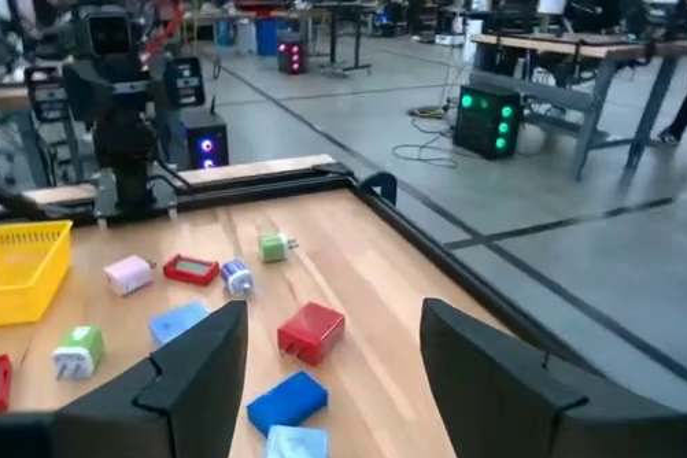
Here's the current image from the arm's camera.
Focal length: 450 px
**How far should the jaws open to grab the red block @ (310, 331)?
A. 3.0 cm B. 6.2 cm C. 1.5 cm**
B

**From where the camera stands, is the blue block @ (287, 399) or the red block @ (310, 331) closer?
A. the blue block B. the red block**
A

